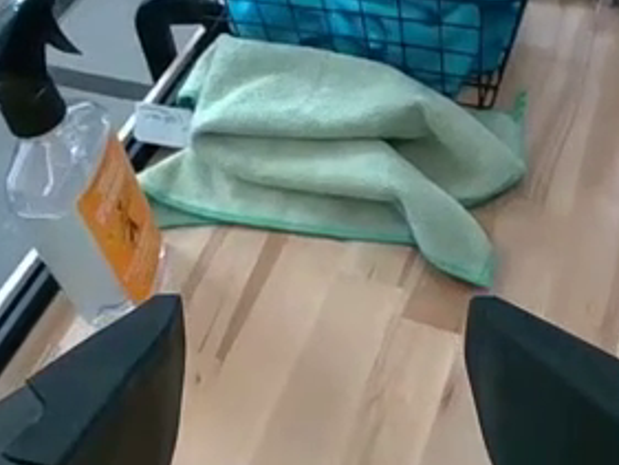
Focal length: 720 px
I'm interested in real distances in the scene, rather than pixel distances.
The estimated distance from the spot at x=543, y=109 to the spot at x=38, y=355 is 41.8 centimetres.
Seen from the camera, the spot at x=199, y=455 lies at a depth of 42.3 centimetres.
The range from the camera to the spot at x=38, y=355 is 47.7 centimetres.
From the viewpoint of this photo, the spot at x=543, y=109 is 56.5 centimetres away.
From the lens, the spot at x=529, y=120 is about 56.0 centimetres away.
The spot at x=545, y=155 sits 53.6 centimetres from the camera.
As the crow flies, the spot at x=529, y=120 to the spot at x=45, y=305 is 38.9 centimetres.
